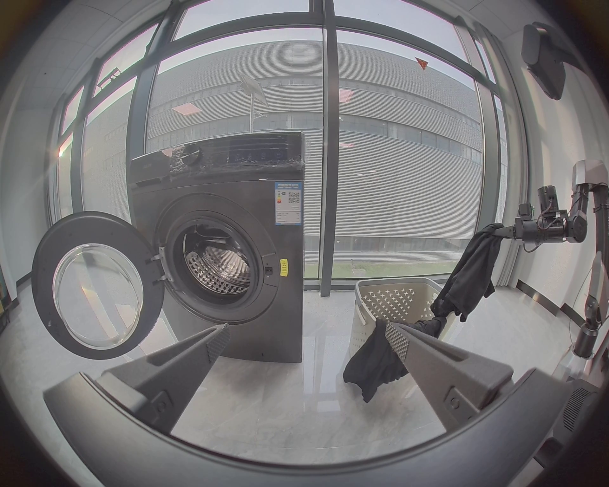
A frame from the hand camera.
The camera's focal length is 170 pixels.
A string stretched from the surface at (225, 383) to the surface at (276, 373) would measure 21.0 centimeters.
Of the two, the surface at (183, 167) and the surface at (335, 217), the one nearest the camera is the surface at (183, 167).
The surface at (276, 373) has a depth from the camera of 56.4 centimeters.
